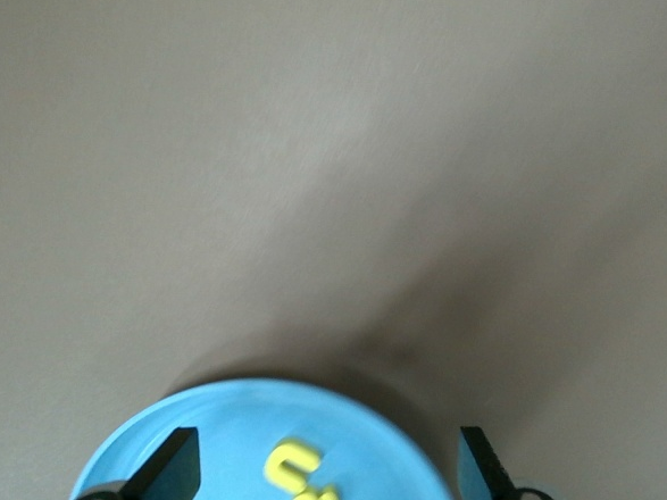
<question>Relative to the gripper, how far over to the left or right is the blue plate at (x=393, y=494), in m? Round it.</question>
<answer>0.03 m to the right</answer>
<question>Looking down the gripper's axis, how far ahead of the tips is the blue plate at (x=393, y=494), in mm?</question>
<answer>52 mm</answer>
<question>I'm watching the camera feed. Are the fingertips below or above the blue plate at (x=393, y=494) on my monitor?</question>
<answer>above</answer>
